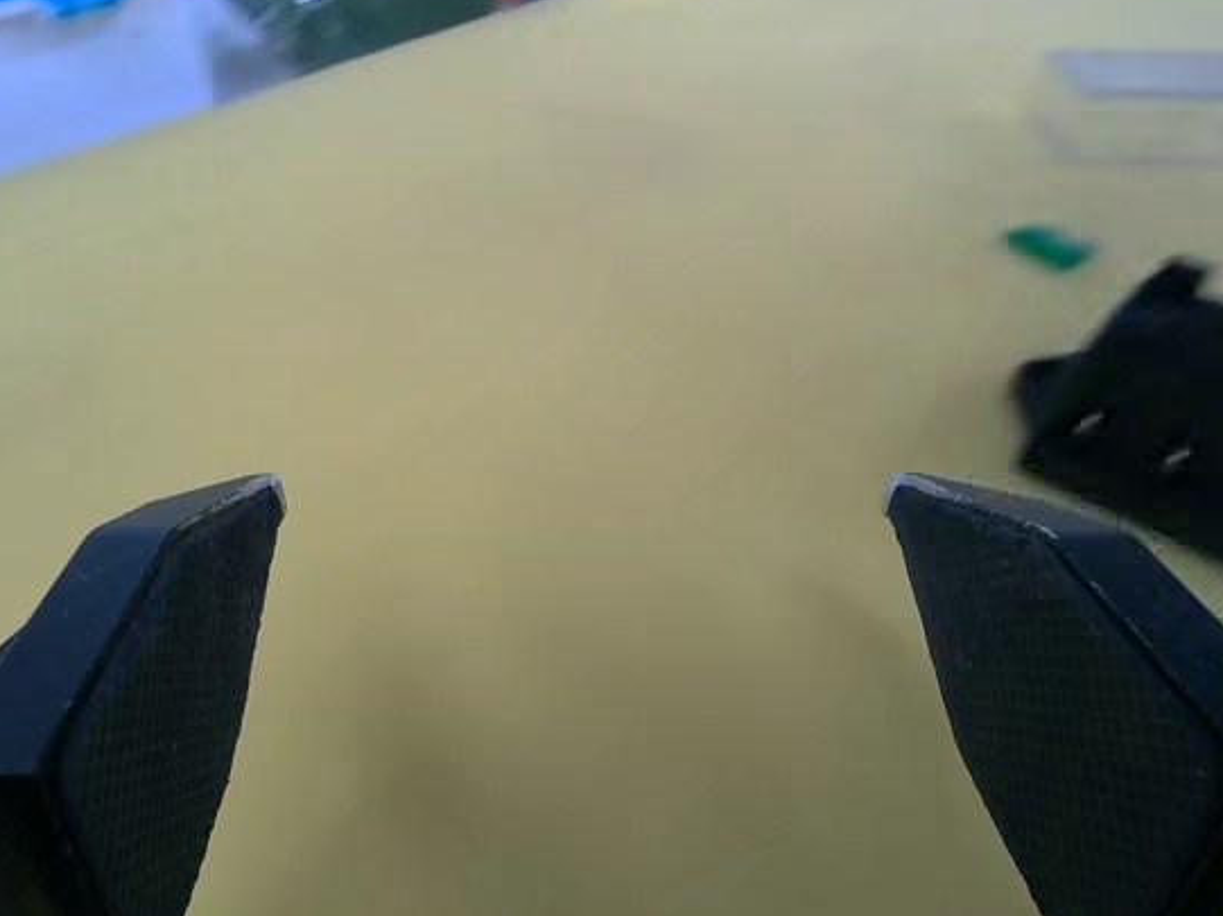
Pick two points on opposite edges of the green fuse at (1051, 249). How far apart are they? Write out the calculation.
Real size ≈ 2.1 cm
Edges: (1009, 231), (1084, 263)
Apparent size = √((1084 − 1009)² + (263 − 231)²) = 82 px
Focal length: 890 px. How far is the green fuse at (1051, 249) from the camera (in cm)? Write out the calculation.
Distance = focal length × real size ÷ apparent size = 890 × 2.1 ÷ 82 = 22.8 cm
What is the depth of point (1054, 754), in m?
0.07
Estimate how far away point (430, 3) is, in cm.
41.8
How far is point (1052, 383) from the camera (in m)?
0.18
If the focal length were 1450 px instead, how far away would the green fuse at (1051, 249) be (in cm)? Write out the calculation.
Distance = focal length × real size ÷ apparent size = 1450 × 2.1 ÷ 82 = 37.1 cm
